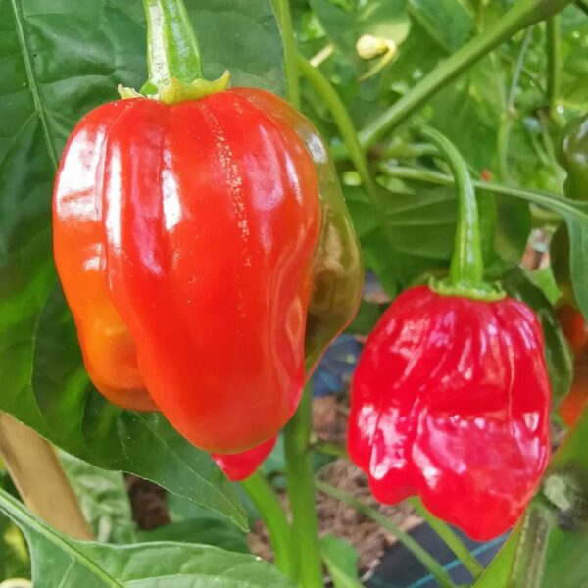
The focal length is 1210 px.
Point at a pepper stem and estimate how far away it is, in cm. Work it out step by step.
Location: (465, 231)
Opposite edges: (444, 135), (475, 298)
Size in pixels = √((475 - 444)² + (298 - 135)²) = 166 px
True size ≈ 3.1 cm
Distance = focal length · true size / size in pixels = 1210 · 3.1 / 166 = 22.6 cm
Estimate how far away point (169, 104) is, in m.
0.175
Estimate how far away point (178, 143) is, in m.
0.169
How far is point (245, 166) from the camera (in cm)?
16.7
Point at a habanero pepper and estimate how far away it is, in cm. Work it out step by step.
Location: (453, 391)
Opposite edges: (453, 147), (453, 523)
Size in pixels = 523 - 147 = 376 px
True size ≈ 7.0 cm
Distance = focal length · true size / size in pixels = 1210 · 7.0 / 376 = 22.5 cm
